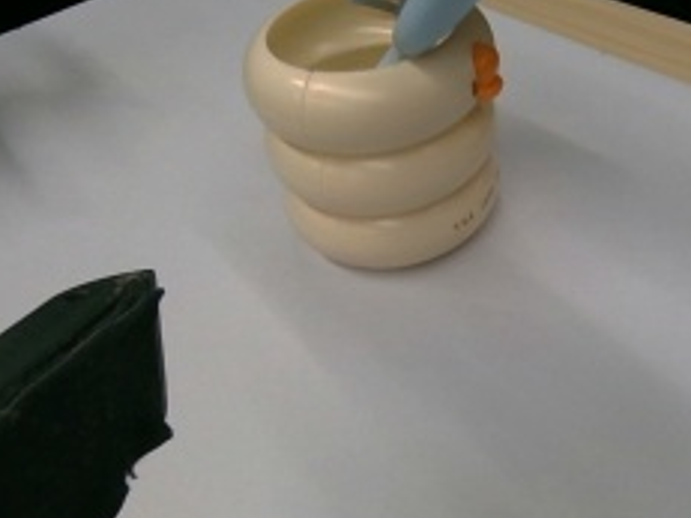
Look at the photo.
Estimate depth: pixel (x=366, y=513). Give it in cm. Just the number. 22.4
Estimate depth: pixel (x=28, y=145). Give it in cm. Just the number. 43.5
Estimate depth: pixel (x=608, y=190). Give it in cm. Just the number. 30.4
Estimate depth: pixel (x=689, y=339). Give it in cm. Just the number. 24.0
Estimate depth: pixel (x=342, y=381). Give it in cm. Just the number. 26.2
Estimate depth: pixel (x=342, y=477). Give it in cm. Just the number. 23.4
